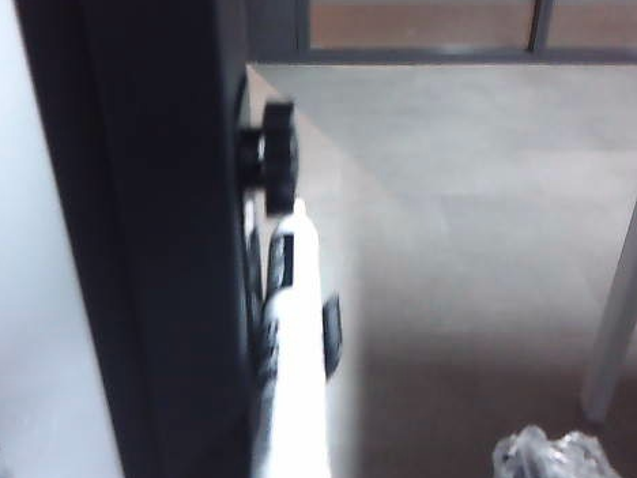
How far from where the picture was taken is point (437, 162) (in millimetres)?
1973

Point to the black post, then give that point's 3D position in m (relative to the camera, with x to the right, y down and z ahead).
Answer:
(138, 198), at (-0.031, -0.007, 0.107)

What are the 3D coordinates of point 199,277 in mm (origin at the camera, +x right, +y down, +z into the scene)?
(-23, 7, 118)

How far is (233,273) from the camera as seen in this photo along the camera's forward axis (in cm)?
11.9

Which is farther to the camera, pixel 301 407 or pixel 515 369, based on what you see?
pixel 515 369

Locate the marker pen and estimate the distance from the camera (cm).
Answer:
[296,362], 13.5 cm

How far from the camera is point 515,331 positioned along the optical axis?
1336mm

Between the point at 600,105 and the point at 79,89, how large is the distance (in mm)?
2566

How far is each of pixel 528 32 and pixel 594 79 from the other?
1.115 ft

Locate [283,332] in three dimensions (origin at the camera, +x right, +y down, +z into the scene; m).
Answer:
(-0.008, 0.021, 0.142)

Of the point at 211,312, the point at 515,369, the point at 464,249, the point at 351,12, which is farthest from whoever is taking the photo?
the point at 351,12

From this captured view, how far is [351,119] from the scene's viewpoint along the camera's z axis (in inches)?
88.65

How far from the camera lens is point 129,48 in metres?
0.09

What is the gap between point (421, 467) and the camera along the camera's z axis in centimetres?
106.5

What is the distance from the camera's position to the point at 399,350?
1.29m

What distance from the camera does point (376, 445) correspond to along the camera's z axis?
110.0cm

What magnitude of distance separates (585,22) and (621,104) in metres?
0.48

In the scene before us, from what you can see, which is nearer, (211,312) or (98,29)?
(98,29)

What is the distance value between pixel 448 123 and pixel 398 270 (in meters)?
0.91
